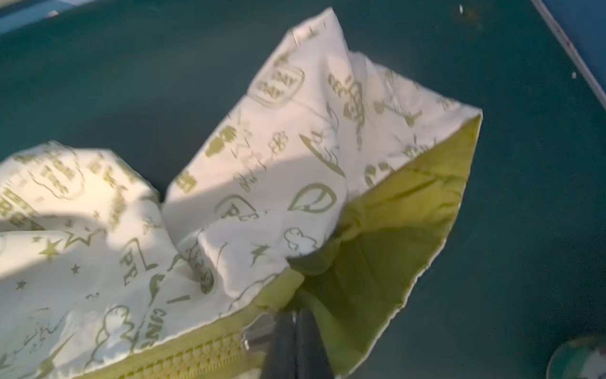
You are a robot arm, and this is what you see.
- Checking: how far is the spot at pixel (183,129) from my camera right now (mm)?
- The spot at pixel (183,129) sits about 322 millimetres away.
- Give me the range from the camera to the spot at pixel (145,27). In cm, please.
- 36.0 centimetres.
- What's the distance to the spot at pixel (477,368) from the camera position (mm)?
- 252 millimetres or so.
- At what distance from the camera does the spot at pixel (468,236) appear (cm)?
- 27.3 centimetres from the camera.
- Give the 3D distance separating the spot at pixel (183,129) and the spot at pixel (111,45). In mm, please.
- I'd say 156 millimetres.
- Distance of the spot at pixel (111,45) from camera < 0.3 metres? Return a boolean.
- false
